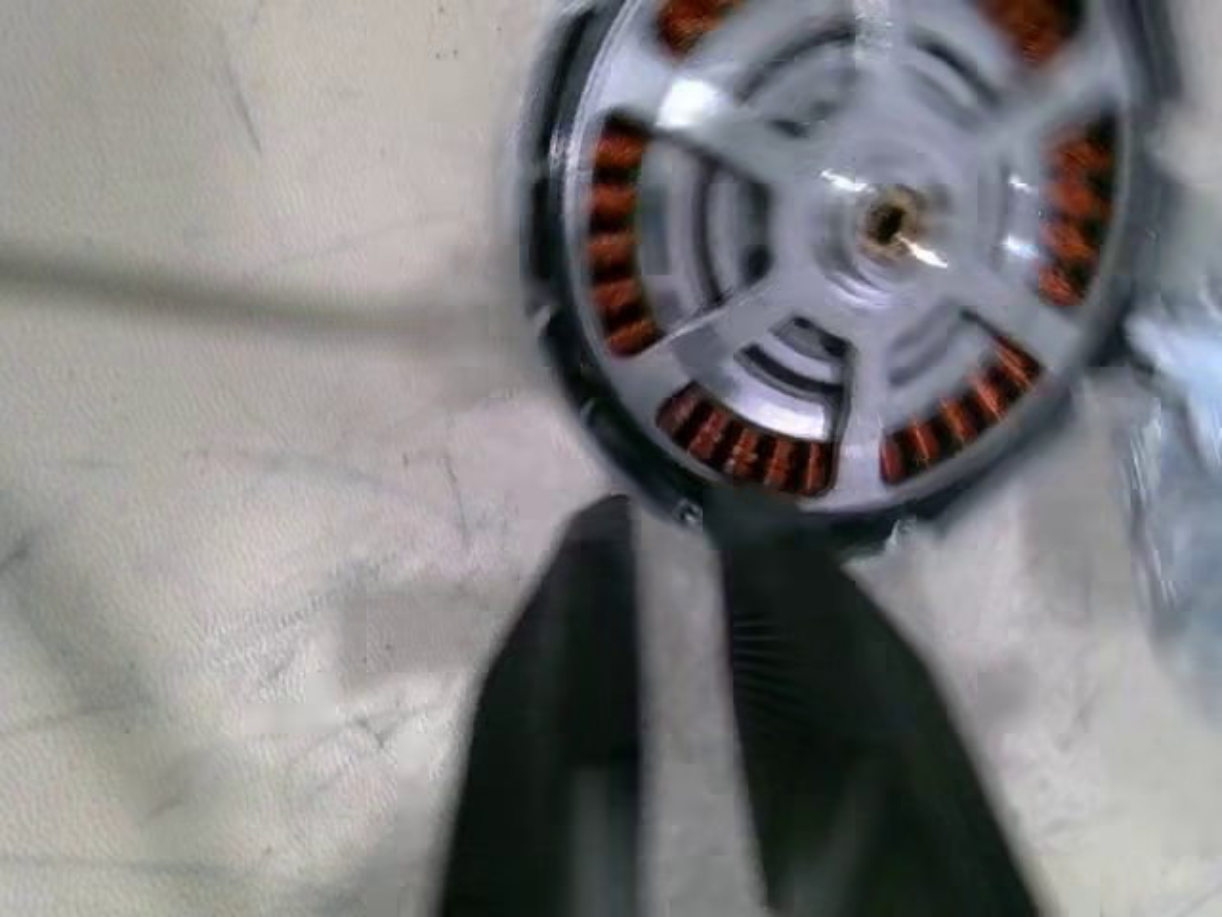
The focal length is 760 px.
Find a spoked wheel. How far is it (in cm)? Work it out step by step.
Pixel: (833, 239)
Endpoints: (526, 262), (1133, 262)
Apparent size = 1133 − 526 = 607 px
Real size ≈ 9.0 cm
Distance = focal length × real size / apparent size = 760 × 9.0 / 607 = 11.3 cm
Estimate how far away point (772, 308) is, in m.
0.11
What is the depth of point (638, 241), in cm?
10.5
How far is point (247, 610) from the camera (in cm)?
11.4
